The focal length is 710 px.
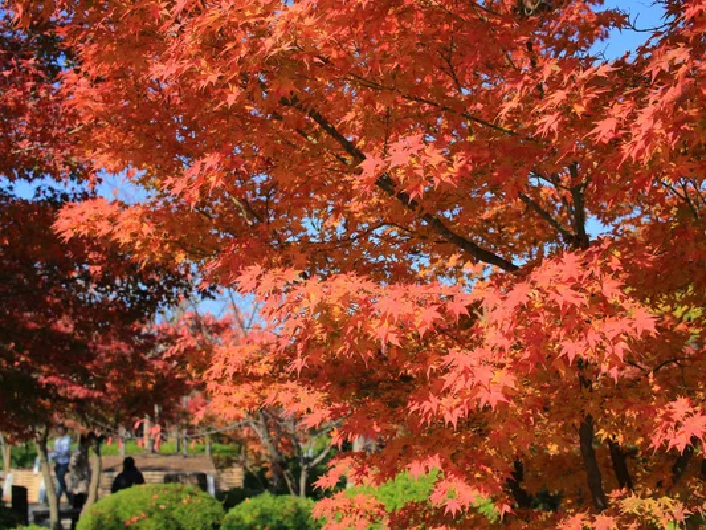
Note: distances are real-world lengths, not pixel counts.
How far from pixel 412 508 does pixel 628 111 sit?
3.64 meters

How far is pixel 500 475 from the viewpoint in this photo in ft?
13.6

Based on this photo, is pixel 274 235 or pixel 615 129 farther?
pixel 274 235

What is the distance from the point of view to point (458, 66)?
4.41 metres

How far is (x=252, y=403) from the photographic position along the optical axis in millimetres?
7781

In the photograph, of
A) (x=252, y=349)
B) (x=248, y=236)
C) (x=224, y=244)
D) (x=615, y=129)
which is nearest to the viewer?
(x=615, y=129)

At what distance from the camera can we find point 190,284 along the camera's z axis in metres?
10.0

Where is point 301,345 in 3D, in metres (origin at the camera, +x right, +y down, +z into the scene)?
(-0.26, 0.41, 3.67)

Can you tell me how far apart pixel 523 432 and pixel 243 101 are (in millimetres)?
2589

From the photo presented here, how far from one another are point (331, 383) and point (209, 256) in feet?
6.19

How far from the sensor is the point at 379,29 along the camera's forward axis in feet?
12.7

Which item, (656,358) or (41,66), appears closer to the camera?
(656,358)

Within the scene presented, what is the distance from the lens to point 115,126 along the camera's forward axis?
5923 millimetres

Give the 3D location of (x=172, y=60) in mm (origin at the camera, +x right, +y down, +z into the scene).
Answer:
(-979, -1113, 3893)

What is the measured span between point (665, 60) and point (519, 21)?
1.73 m

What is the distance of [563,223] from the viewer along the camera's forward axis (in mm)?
7665

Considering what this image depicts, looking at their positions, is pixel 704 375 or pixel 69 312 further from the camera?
pixel 69 312

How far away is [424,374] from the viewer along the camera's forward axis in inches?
175

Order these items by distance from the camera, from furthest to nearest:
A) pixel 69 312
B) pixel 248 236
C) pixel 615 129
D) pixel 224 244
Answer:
pixel 69 312 > pixel 224 244 > pixel 248 236 > pixel 615 129

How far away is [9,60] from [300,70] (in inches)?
200

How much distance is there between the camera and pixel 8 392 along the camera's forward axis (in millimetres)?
10902

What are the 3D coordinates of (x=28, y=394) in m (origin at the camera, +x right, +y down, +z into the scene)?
(-5.11, 2.03, 11.28)

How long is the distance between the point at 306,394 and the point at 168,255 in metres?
1.80
